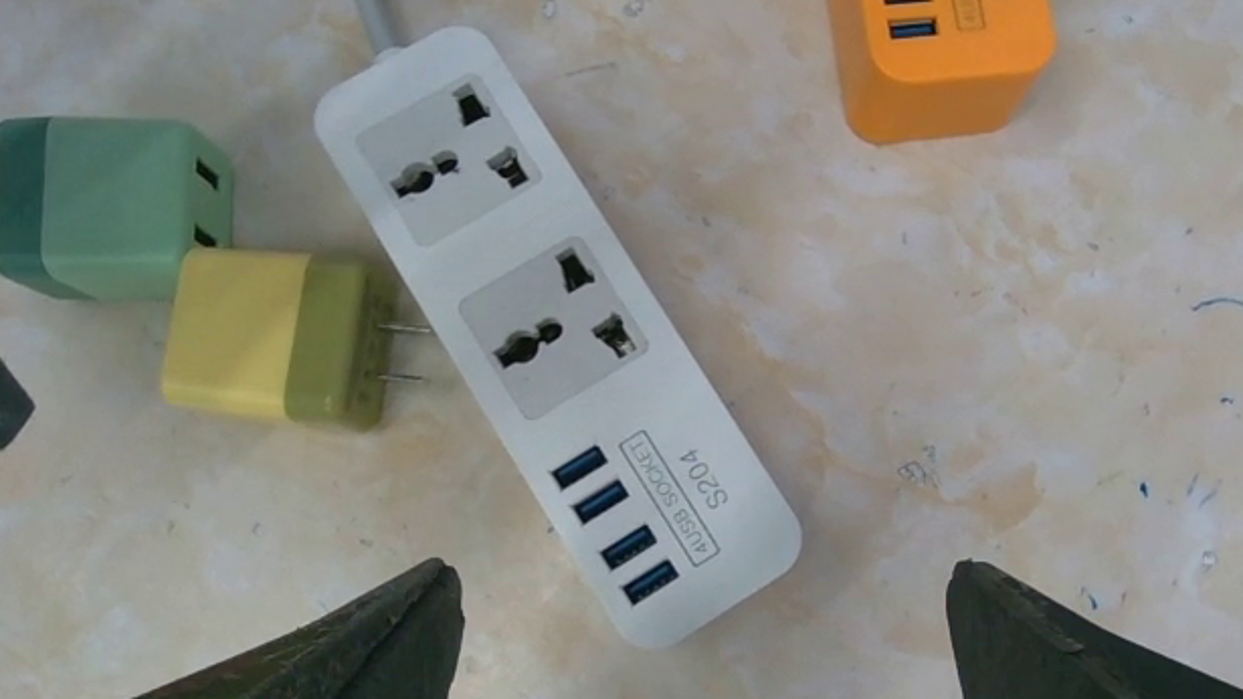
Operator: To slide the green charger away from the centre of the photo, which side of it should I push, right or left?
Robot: right
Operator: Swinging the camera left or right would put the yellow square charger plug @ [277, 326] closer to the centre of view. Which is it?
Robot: left
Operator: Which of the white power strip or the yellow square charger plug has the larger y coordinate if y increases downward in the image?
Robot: the white power strip
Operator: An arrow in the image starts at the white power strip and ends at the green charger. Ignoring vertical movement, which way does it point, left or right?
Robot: left
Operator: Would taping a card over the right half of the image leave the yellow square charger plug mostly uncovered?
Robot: yes
